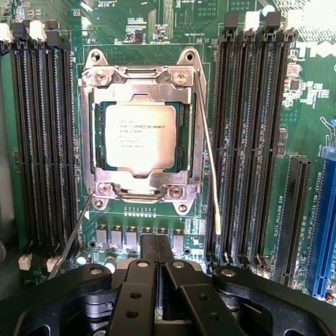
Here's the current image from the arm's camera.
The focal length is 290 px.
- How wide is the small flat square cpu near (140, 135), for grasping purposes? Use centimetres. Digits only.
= 4.3
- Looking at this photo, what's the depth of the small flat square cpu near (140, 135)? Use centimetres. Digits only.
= 17.5
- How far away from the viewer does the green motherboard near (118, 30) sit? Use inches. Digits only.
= 6.7
